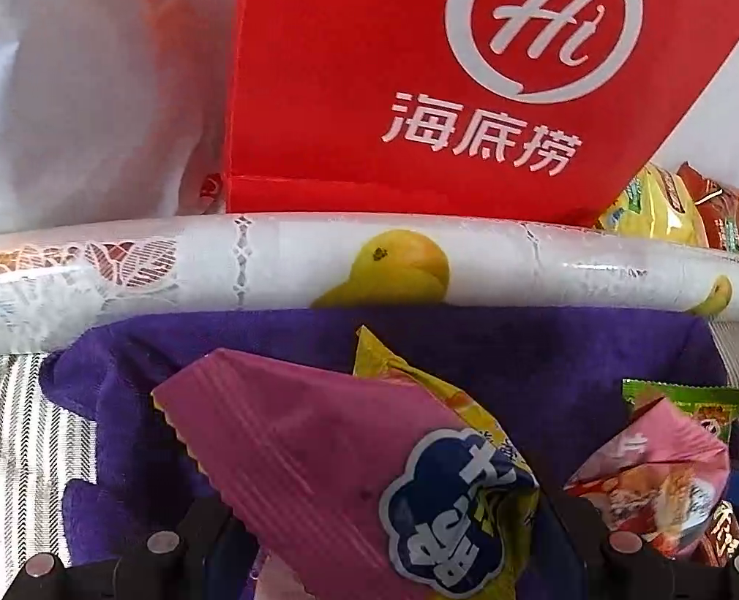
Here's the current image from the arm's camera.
- the spot at pixel (29, 220) depth value: 13.6 cm
- the spot at pixel (440, 343) depth estimate: 19.6 cm
- d(the spot at pixel (571, 560), the spot at pixel (235, 128)): 18.2 cm
- nearer the camera, the spot at pixel (571, 560) or the spot at pixel (320, 365): the spot at pixel (571, 560)
